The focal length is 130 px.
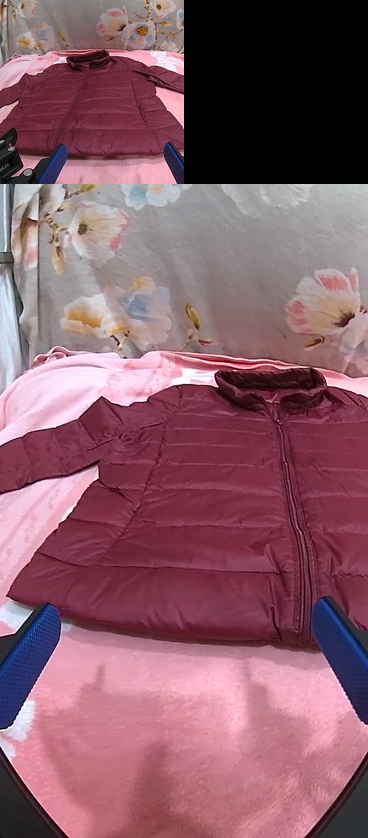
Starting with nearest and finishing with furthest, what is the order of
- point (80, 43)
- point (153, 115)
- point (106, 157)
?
point (106, 157), point (153, 115), point (80, 43)

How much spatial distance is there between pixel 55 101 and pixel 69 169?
22.8 centimetres

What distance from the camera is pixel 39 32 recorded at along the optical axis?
2.396 ft

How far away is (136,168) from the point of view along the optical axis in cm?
18.9

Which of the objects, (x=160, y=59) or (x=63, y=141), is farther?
(x=160, y=59)

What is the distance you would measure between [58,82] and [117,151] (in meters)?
0.40

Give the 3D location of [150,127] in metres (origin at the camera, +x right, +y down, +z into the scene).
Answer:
(0.124, 0.074, 0.248)

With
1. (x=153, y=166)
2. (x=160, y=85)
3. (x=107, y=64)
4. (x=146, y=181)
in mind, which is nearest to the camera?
(x=146, y=181)

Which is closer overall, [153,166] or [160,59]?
[153,166]

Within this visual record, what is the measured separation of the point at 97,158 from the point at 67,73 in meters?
0.45

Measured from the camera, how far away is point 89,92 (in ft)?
1.38

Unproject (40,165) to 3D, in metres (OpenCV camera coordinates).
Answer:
(-0.040, 0.051, 0.078)

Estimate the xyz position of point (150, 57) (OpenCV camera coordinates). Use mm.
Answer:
(319, -203, 667)

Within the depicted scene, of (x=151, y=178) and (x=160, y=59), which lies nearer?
(x=151, y=178)

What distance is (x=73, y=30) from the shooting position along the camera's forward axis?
2.312 feet

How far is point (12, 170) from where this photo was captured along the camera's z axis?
0.08m

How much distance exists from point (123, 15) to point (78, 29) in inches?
10.31

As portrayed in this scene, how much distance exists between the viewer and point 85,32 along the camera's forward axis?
702mm

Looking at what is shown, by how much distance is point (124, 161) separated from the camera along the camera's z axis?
0.684 ft

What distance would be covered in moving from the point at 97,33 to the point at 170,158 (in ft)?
2.41

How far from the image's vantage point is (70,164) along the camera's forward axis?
0.22 m

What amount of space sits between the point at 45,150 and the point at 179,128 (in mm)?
286

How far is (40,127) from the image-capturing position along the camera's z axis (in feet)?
0.92
